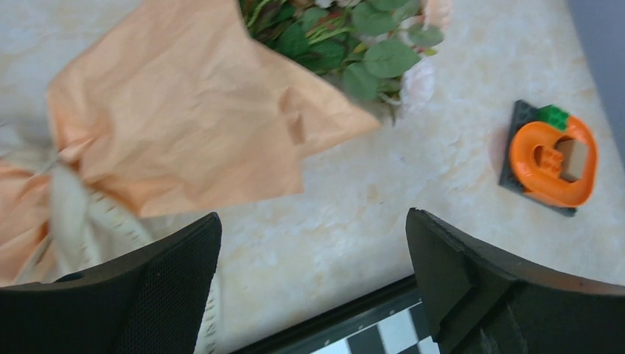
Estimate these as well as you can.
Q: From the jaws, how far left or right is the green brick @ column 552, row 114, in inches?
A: Right by 12 inches.
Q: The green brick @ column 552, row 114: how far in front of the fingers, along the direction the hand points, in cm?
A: Approximately 26 centimetres.
